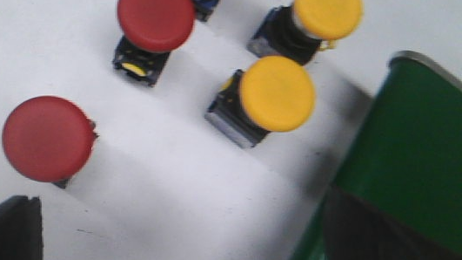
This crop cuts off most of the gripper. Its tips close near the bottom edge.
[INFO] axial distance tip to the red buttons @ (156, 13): 11.5 cm
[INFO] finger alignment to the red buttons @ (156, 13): 1.2 cm left / 5.0 cm up
